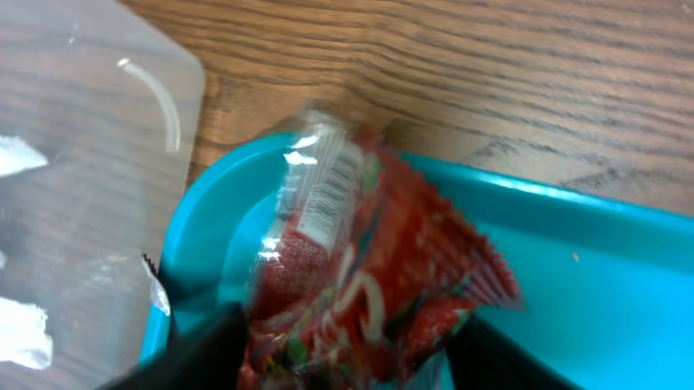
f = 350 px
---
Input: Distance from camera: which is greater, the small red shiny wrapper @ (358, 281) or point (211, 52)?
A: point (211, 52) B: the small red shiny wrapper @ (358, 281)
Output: A
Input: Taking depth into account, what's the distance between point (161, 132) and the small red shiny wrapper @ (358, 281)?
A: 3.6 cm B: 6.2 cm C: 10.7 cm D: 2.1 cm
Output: C
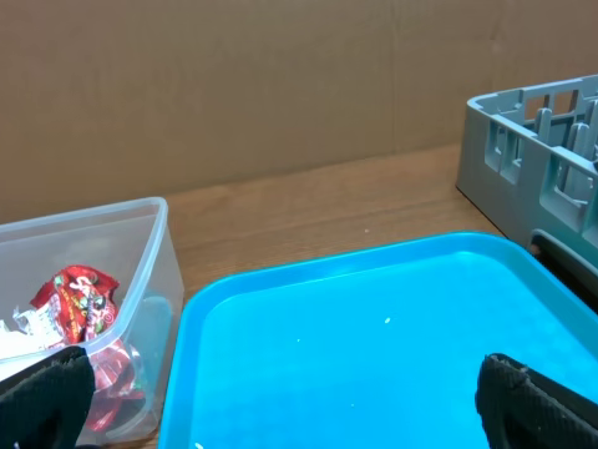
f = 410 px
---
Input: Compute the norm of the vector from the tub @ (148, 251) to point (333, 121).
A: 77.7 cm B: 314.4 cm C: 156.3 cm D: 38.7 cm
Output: D
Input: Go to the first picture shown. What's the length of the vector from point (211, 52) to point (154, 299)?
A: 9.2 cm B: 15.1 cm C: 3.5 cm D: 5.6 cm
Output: A
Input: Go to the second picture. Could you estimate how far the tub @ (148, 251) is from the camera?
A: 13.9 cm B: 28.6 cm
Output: B
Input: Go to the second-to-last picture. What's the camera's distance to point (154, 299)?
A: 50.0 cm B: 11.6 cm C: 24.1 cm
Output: B
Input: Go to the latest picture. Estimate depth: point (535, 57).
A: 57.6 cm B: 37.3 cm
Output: A
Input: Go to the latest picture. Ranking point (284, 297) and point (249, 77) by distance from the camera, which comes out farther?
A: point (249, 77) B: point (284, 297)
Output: A
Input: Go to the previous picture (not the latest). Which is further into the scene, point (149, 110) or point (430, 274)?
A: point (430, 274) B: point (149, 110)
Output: B
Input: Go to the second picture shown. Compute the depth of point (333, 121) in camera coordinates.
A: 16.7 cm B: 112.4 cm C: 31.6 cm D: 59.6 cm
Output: D
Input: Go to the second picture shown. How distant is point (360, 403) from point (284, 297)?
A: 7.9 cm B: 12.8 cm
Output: B
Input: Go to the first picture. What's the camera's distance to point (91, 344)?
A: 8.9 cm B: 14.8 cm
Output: B
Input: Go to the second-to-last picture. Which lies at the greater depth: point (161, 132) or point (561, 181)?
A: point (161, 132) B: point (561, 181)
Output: A
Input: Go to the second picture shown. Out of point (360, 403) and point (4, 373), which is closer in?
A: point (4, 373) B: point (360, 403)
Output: A
